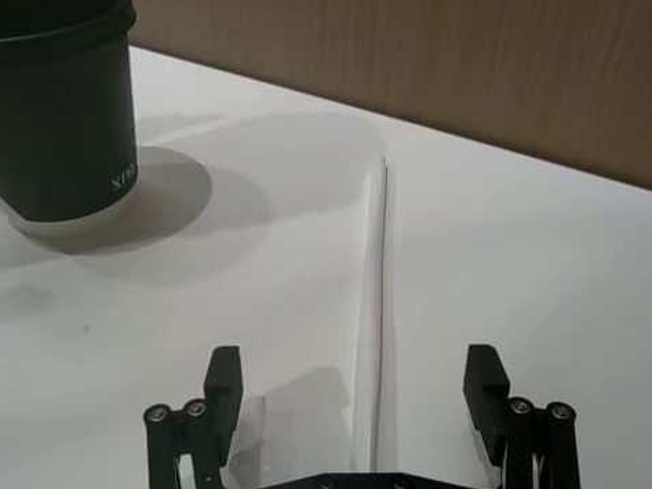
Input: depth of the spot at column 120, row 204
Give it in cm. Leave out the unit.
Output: 25.7
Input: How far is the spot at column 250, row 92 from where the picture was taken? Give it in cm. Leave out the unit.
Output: 36.0
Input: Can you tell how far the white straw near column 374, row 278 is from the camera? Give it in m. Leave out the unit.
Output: 0.245
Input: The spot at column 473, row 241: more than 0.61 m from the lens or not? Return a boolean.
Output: False
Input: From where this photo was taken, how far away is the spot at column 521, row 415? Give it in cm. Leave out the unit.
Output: 14.8
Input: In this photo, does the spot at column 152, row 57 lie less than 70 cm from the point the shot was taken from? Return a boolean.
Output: True
